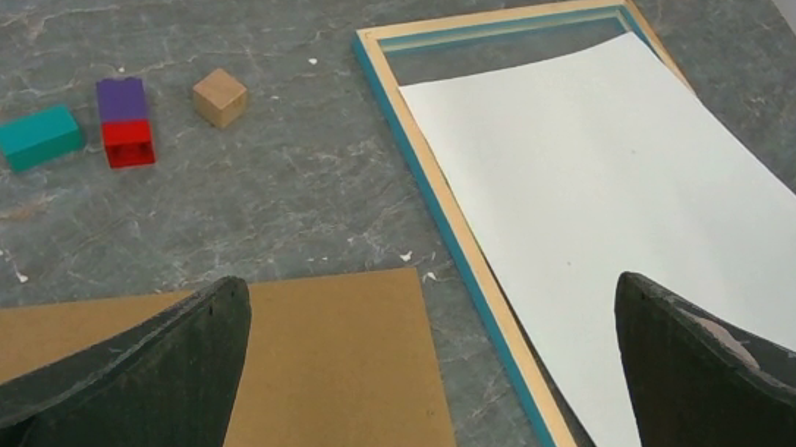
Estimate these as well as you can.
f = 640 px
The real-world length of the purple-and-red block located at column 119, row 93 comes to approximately 66 millimetres.
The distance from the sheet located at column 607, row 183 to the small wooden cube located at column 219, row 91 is 356 millimetres.
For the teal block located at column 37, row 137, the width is 33 millimetres.
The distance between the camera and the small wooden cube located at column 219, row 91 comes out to 494 millimetres.
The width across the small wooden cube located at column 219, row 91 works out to 38 millimetres.
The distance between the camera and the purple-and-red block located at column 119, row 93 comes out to 467 millimetres.
